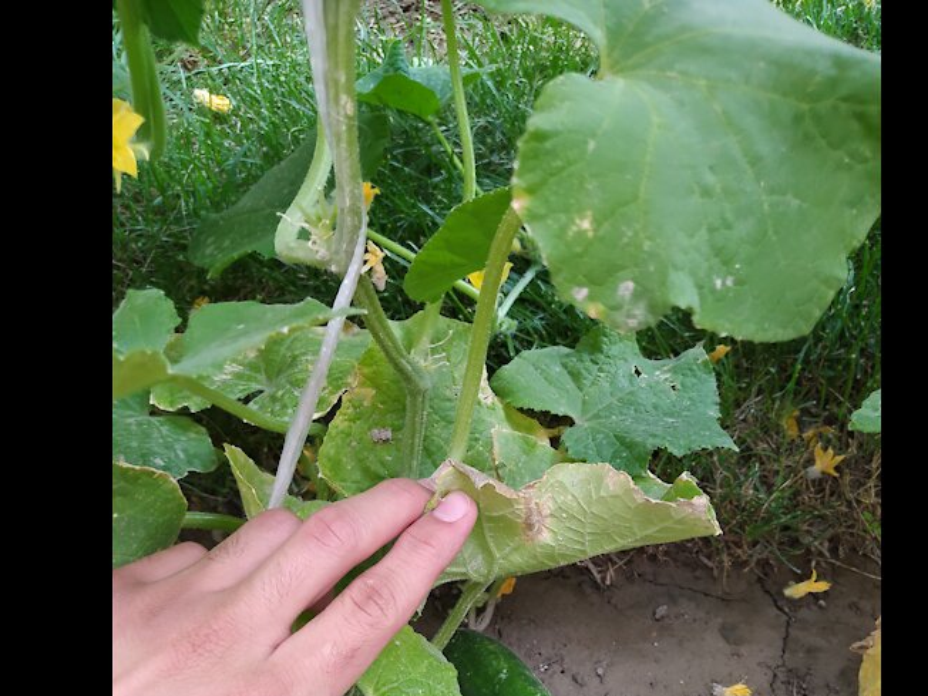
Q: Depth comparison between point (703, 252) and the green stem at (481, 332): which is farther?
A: The green stem at (481, 332).
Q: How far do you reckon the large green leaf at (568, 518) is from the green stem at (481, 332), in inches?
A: 3.3 inches.
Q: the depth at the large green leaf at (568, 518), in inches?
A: 22.4 inches.
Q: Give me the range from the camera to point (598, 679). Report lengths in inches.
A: 29.3 inches.
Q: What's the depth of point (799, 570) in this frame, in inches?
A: 30.4 inches.
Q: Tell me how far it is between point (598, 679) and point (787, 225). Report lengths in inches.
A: 14.7 inches.
